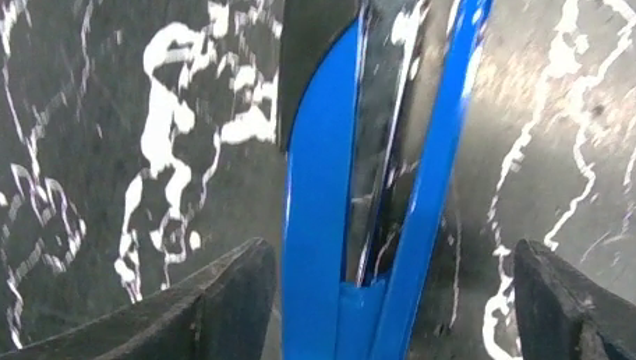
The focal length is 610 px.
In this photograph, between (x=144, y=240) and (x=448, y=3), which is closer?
(x=448, y=3)

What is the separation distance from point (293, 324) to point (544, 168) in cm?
9.8

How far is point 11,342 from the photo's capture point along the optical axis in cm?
24.1

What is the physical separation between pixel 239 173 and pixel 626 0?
0.146 metres

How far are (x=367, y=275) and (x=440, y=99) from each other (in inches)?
2.38

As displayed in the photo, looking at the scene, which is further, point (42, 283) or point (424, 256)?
point (42, 283)

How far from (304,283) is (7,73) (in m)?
0.132

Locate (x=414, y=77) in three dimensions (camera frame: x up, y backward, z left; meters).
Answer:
(0.035, -0.205, -0.034)

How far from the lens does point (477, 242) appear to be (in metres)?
0.204

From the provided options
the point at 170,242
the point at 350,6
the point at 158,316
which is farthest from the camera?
the point at 170,242

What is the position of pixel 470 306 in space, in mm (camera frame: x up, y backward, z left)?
(-44, -206, -54)

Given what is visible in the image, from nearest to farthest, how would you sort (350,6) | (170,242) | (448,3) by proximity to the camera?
(350,6)
(448,3)
(170,242)

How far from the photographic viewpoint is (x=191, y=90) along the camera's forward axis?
221 mm

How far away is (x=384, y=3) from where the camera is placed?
0.201 metres

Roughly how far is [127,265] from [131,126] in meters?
0.050

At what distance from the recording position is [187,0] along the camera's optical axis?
21.9 cm

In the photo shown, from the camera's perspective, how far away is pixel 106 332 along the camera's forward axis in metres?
0.094

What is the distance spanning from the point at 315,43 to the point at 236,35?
0.149 feet

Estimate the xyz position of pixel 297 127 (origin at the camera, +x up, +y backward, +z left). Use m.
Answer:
(0.016, -0.188, 0.005)

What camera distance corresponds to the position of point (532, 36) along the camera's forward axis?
0.643 feet

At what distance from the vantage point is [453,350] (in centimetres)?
20.8

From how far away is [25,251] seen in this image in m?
0.238
